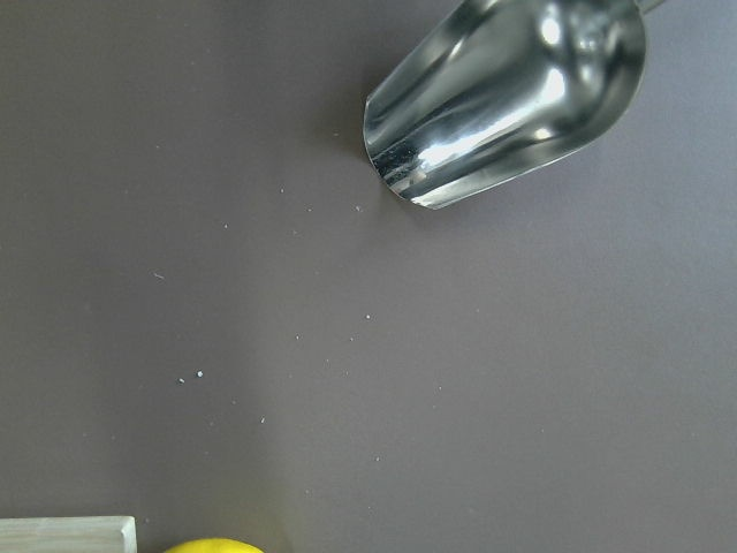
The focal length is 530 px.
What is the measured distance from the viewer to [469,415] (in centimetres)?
32.3

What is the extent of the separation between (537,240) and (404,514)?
18.5 cm

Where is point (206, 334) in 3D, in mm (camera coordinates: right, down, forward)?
(-94, 35, 307)

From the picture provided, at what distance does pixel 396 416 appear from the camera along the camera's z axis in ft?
1.050

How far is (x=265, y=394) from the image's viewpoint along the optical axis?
1.027 ft

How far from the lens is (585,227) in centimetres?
31.7

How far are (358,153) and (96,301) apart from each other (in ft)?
0.560

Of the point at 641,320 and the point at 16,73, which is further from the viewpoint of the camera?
the point at 641,320

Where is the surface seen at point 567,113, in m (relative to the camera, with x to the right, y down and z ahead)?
(0.103, -0.085, 0.279)

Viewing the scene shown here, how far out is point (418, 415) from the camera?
0.321 metres

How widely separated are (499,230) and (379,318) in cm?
8.7

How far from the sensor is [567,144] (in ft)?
0.921

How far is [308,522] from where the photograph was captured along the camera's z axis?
1.058ft

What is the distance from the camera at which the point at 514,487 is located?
330 millimetres

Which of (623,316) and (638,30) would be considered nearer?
(638,30)

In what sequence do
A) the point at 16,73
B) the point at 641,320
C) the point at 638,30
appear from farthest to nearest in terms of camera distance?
1. the point at 641,320
2. the point at 16,73
3. the point at 638,30

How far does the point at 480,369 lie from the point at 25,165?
0.283 metres

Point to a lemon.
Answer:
(213, 546)
